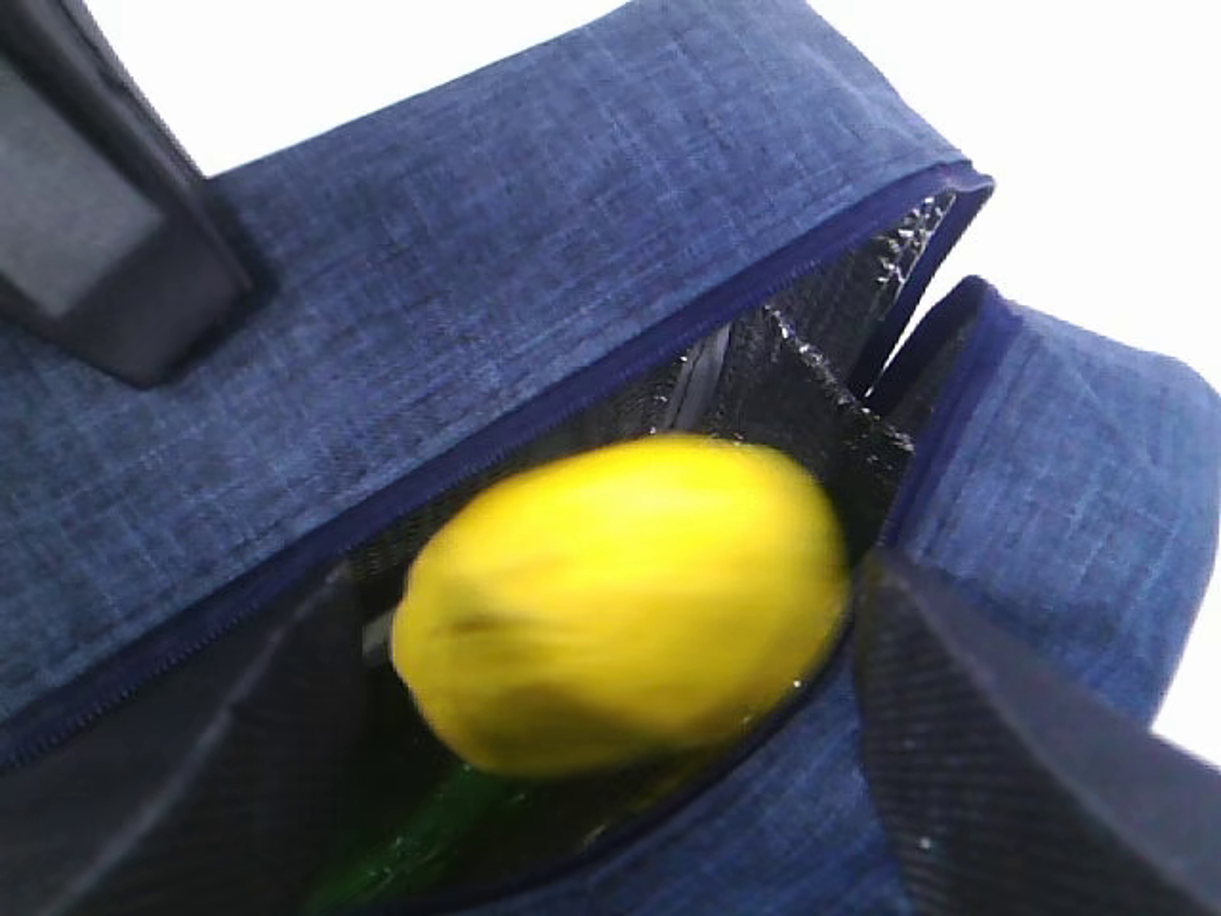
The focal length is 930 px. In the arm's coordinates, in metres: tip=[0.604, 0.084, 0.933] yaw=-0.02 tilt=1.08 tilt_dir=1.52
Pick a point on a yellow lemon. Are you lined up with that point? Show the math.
Yellow lemon: pixel (622, 630)
Going straight down, the gripper lands at: (605, 619)
Offset right in the image ≈ 0.002 m
Offset up in the image ≈ -0.001 m
Image right, in the arm's axes = (cos(yaw), sin(yaw)) = (cos(-0.02), sin(-0.02)) = (1.000, -0.020)
Image up, in the arm's axes = (-sin(yaw), cos(yaw)) = (0.020, 1.000)
Move = offset right · image right + offset up · image up = 0.002 · (1.000, -0.020) + (-0.001) · (0.020, 1.000) = (0.002, -0.001) m
New position = tip + move = (0.604, 0.084) + (0.002, -0.001) = (0.606, 0.083) m
Length of the move = √(0.002² + (-0.001)²) = 0.002 m
Lined up (within 0.02 m)? 0.002 < 0.02, so yes
